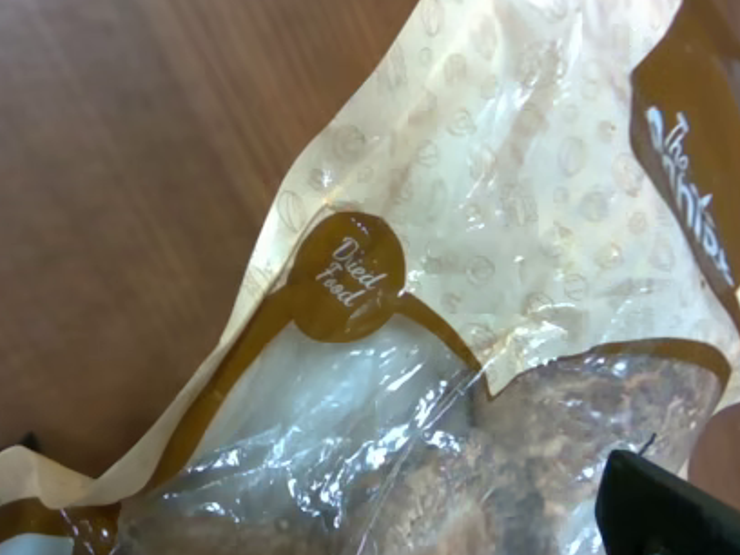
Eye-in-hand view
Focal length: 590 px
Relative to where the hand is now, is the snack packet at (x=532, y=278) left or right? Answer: Right, judging by the image.
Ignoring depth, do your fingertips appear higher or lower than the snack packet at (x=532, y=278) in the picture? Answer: In the picture, the fingertips appear lower than the snack packet at (x=532, y=278).
